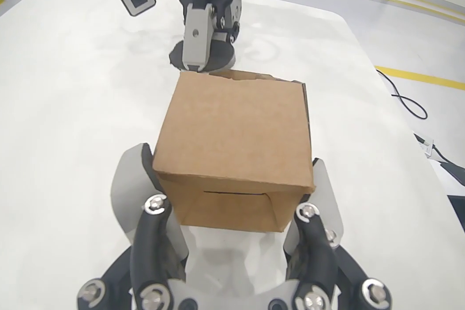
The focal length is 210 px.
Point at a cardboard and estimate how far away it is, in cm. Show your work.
Pixel: (232, 162)
Opposite edges: (157, 143), (311, 157)
Apparent size = √((311 − 157)² + (157 − 143)²) = 155 px
Real size ≈ 7.9 cm
Depth = focal length × real size ÷ apparent size = 210 × 7.9 ÷ 155 = 10.7 cm
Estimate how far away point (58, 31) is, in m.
0.275
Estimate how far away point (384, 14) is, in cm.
207.7
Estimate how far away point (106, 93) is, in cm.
22.6
